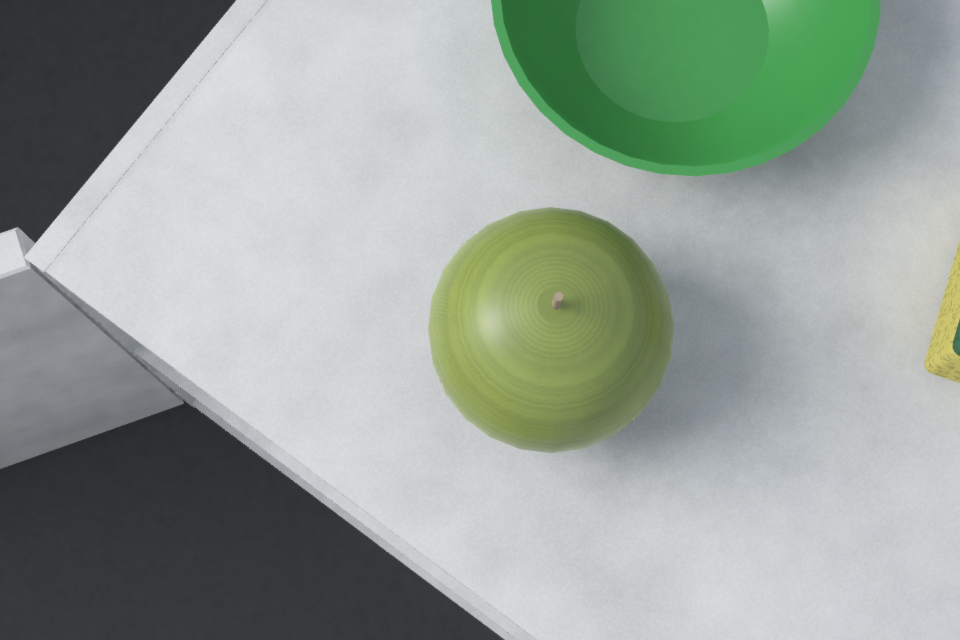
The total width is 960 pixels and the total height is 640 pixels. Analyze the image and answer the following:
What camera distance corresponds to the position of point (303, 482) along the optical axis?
734 mm

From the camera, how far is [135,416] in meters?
0.736

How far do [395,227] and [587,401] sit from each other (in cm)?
10.0

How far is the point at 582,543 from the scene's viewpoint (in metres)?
0.469

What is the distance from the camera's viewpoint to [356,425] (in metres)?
0.476

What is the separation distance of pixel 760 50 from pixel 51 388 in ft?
1.035

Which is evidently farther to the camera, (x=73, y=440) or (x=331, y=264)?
(x=73, y=440)

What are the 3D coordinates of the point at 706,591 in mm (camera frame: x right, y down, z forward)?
(67, 81, 466)

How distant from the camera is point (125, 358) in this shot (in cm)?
63.0

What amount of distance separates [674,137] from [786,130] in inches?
1.40

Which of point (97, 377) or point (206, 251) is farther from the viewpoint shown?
point (97, 377)

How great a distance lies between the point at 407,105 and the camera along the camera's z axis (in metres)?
0.498

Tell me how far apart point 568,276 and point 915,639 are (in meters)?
0.155

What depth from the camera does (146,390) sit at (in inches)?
27.34

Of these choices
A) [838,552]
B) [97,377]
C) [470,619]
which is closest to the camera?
[838,552]

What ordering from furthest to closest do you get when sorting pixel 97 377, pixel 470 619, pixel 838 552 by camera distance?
pixel 470 619
pixel 97 377
pixel 838 552

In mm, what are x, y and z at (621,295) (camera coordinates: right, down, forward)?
(38, -7, 423)

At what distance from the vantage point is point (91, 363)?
24.36 inches

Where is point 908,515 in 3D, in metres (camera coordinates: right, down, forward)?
(0.129, 0.059, 0.472)

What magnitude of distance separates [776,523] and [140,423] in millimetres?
373

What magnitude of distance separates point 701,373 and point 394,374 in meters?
0.094

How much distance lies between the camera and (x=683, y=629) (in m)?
0.464

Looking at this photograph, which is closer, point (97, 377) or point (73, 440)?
point (97, 377)
